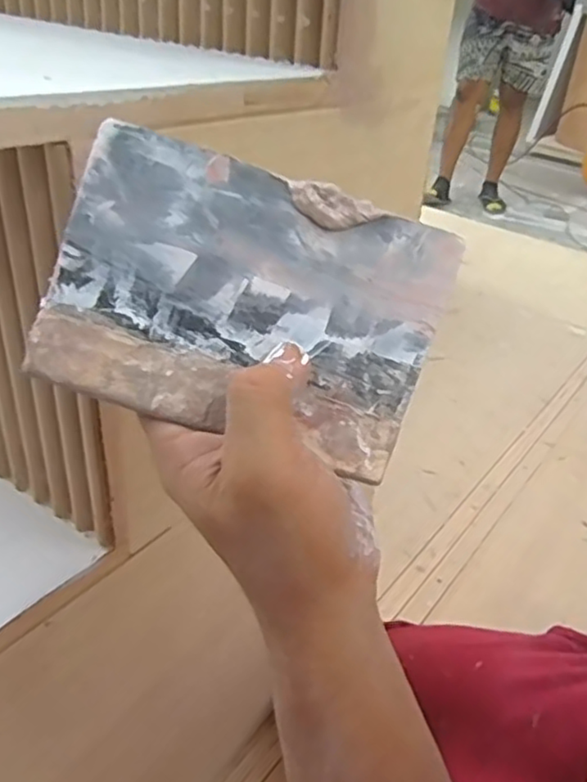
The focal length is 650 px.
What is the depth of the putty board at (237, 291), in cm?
23.4
